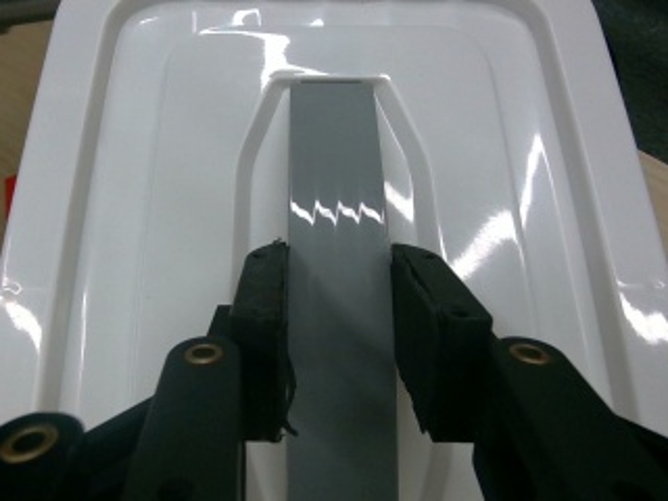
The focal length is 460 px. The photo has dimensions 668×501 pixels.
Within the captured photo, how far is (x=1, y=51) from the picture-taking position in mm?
365

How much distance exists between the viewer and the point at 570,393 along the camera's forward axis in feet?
0.205

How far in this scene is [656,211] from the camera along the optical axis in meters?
0.356

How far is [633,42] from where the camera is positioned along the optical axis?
1318mm

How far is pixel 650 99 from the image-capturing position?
1241 mm

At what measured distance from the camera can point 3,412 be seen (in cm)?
8.7

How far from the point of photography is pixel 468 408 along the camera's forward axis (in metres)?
0.078

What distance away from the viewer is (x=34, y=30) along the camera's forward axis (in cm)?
37.6

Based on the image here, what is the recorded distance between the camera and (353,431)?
3.65 inches
